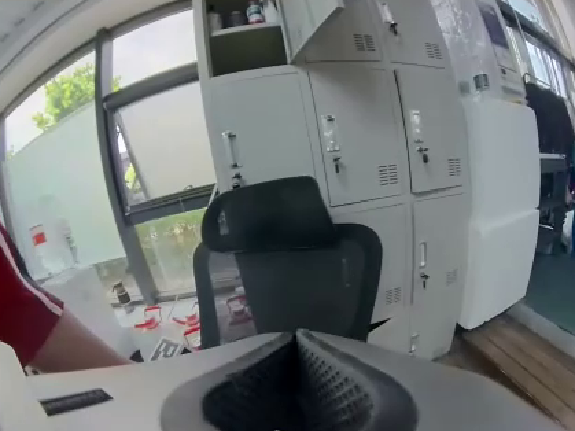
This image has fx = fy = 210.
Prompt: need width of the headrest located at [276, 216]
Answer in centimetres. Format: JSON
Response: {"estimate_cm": 17}

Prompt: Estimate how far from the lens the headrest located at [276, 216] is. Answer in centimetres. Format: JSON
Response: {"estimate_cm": 50}

